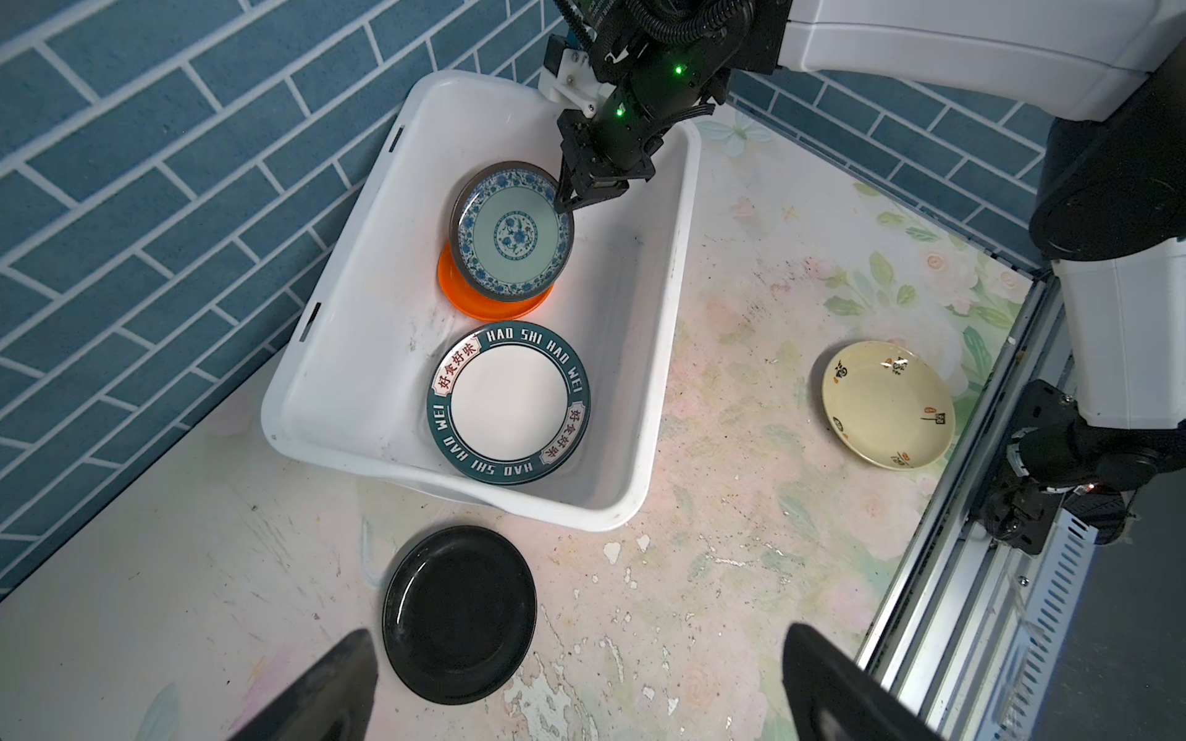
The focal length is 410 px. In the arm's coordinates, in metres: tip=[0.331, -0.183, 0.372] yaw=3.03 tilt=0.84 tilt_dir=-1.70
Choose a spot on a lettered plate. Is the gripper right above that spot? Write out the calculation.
Lettered plate: at (508, 392)
Where the gripper would land: (568, 594)
Offset right in the image ≈ -0.069 m
Offset up in the image ≈ 0.200 m
Image right, in the arm's axes = (cos(yaw), sin(yaw)) = (cos(3.03), sin(3.03)) = (-0.994, 0.111)
Image up, in the arm's axes = (-sin(yaw), cos(yaw)) = (-0.111, -0.994)
Move = offset right · image right + offset up · image up = -0.069 · (-0.994, 0.111) + 0.200 · (-0.111, -0.994) = (0.046, -0.206) m
Target = tip + move = (0.331, -0.183) + (0.046, -0.206) = (0.377, -0.389) m
Length of the move = √(0.046² + (-0.206)²) = 0.211 m
Lined up (within 0.02 m)? 0.211 ≥ 0.02, so no
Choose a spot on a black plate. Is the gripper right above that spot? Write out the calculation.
Black plate: at (459, 606)
Where the gripper would land: (568, 594)
Offset right in the image ≈ -0.110 m
Offset up in the image ≈ -0.007 m
Image right, in the arm's axes = (cos(yaw), sin(yaw)) = (cos(3.03), sin(3.03)) = (-0.994, 0.111)
Image up, in the arm's axes = (-sin(yaw), cos(yaw)) = (-0.111, -0.994)
Move = offset right · image right + offset up · image up = -0.110 · (-0.994, 0.111) + (-0.007) · (-0.111, -0.994) = (0.110, -0.005) m
Target = tip + move = (0.331, -0.183) + (0.110, -0.005) = (0.441, -0.188) m
Length of the move = √(0.110² + (-0.005)²) = 0.110 m
Lined up (within 0.02 m)? 0.110 ≥ 0.02, so no
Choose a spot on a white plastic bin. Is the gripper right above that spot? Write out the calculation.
White plastic bin: at (343, 402)
Where the gripper would land: (568, 594)
Offset right in the image ≈ -0.214 m
Offset up in the image ≈ 0.162 m
Image right, in the arm's axes = (cos(yaw), sin(yaw)) = (cos(3.03), sin(3.03)) = (-0.994, 0.111)
Image up, in the arm's axes = (-sin(yaw), cos(yaw)) = (-0.111, -0.994)
Move = offset right · image right + offset up · image up = -0.214 · (-0.994, 0.111) + 0.162 · (-0.111, -0.994) = (0.195, -0.185) m
Target = tip + move = (0.331, -0.183) + (0.195, -0.185) = (0.526, -0.368) m
Length of the move = √(0.195² + (-0.185)²) = 0.269 m
Lined up (within 0.02 m)? 0.269 ≥ 0.02, so no
